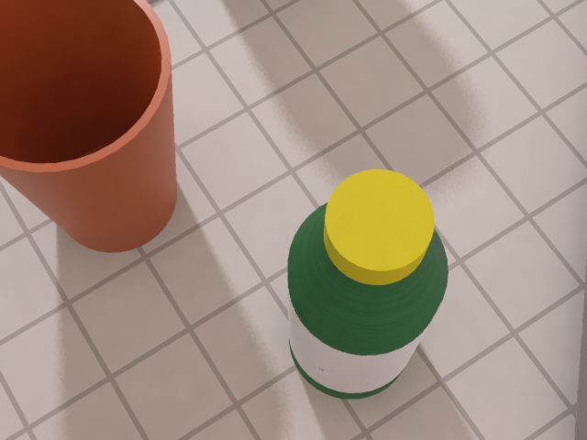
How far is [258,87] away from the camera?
1.355 ft

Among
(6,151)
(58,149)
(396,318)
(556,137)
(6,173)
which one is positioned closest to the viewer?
(396,318)

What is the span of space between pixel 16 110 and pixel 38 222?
0.212 feet

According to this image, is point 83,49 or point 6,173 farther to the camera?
point 83,49

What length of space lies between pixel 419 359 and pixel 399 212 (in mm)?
140

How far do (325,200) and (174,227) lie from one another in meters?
0.07

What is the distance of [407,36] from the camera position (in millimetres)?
423

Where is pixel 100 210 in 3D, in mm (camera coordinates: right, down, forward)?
(-71, -4, 322)

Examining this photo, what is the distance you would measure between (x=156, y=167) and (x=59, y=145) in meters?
0.08

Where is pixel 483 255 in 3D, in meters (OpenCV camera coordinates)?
(0.083, 0.015, 0.383)

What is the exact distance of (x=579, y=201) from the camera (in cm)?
39.2

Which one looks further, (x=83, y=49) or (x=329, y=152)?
(x=329, y=152)

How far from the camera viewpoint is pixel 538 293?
376mm

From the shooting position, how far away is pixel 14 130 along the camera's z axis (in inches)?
13.45

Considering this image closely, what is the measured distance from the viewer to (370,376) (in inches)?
12.45

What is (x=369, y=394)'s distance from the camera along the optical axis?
0.35 meters

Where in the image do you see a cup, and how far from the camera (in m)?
[81,109], 0.370 m

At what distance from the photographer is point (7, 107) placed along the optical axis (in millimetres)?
334
